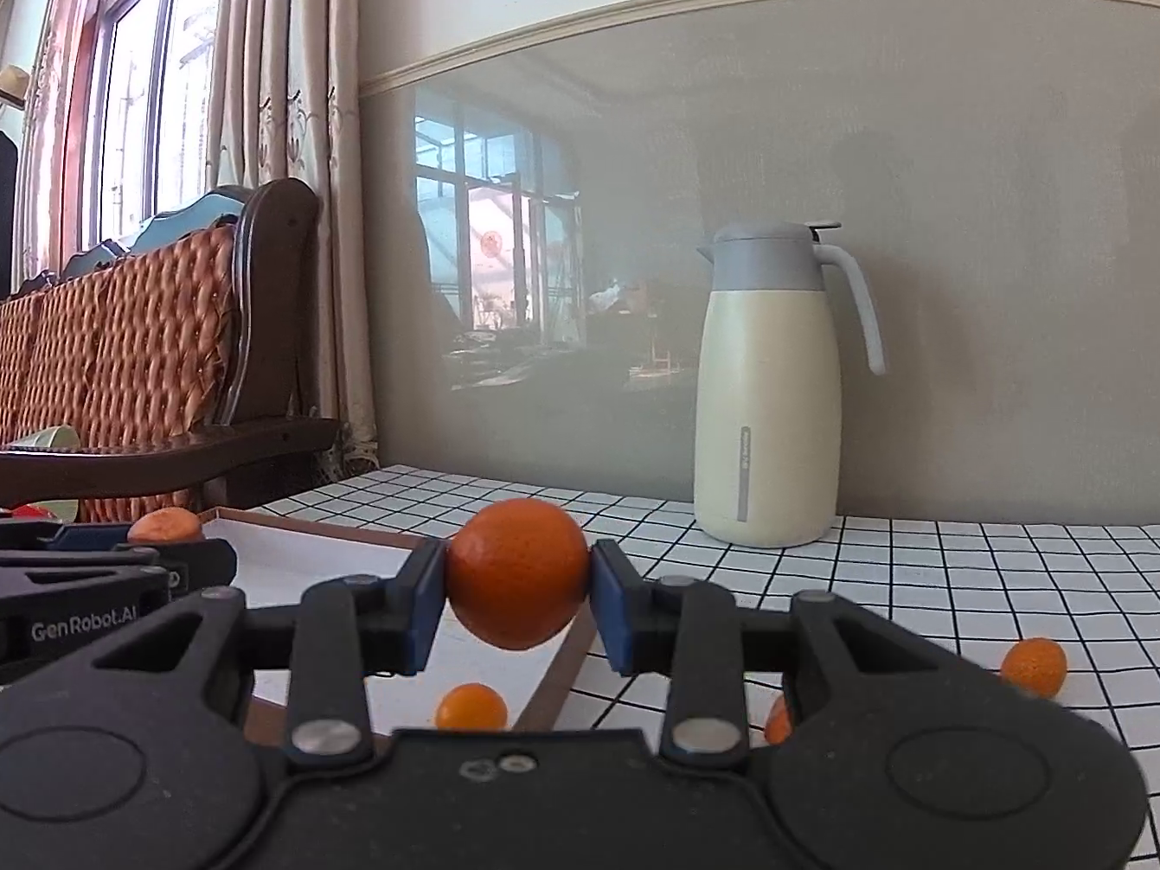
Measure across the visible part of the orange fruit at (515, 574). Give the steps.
Actual size ≈ 3.2 cm
Edges: (465, 625), (572, 518)
Size in the image = √((572 - 465)² + (625 - 518)²) = 151 px
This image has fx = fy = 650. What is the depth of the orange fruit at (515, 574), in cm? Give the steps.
Depth = focal length · actual size / size in the image = 650 · 3.2 / 151 = 13.8 cm
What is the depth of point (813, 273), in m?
0.49
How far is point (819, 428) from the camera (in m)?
0.49
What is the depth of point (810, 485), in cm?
49.7
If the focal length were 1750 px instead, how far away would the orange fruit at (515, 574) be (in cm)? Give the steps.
Depth = focal length · actual size / size in the image = 1750 · 3.2 / 151 = 37.1 cm
